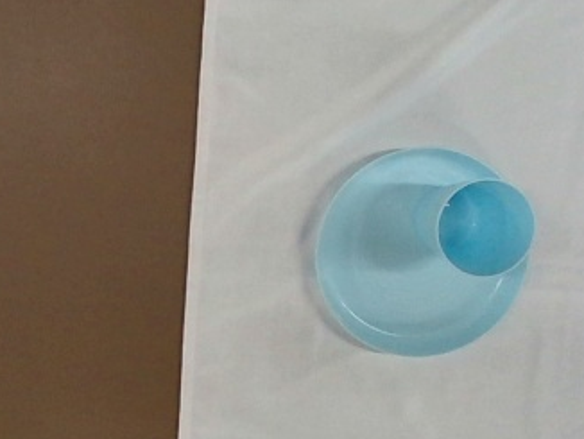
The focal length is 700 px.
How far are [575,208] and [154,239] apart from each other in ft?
1.23

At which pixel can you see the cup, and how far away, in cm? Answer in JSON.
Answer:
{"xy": [484, 226], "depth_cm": 59.4}

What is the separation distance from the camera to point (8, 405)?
610mm

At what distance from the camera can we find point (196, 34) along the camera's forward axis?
0.60 m

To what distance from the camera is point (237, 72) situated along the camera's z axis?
603 millimetres

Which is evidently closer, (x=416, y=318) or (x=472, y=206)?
(x=472, y=206)

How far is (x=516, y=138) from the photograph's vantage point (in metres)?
0.64

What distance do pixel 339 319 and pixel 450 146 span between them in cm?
18.1

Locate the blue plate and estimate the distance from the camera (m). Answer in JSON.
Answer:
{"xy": [375, 291], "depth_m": 0.637}

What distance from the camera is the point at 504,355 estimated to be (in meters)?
0.66

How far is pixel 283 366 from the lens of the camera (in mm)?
639

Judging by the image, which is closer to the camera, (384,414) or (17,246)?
(17,246)

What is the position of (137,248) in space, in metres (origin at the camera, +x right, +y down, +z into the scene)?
(-0.139, 0.026, 0.610)

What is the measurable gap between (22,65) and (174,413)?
0.34m

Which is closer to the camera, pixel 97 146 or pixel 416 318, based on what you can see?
pixel 97 146

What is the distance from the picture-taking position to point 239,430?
642 mm

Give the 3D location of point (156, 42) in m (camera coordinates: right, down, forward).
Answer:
(-0.116, -0.152, 0.592)

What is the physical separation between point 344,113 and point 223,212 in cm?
13.6

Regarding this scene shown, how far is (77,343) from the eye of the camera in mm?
612
